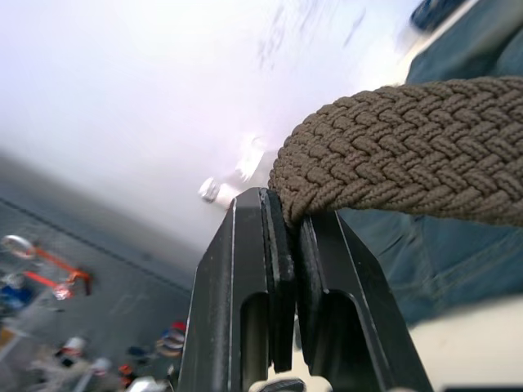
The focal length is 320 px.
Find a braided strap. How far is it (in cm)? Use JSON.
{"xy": [431, 149], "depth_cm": 6.5}
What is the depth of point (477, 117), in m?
0.065
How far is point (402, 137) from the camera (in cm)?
6.8
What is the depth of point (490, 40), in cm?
32.3
